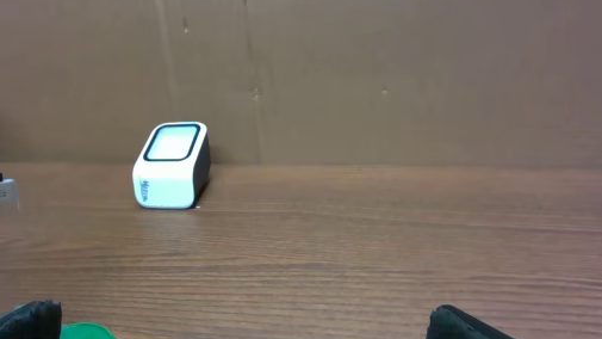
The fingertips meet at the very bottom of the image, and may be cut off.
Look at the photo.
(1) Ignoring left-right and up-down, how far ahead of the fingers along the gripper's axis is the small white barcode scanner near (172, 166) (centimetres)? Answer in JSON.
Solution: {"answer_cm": 41.0}
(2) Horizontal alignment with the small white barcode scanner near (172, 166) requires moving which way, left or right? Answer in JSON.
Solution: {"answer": "left"}
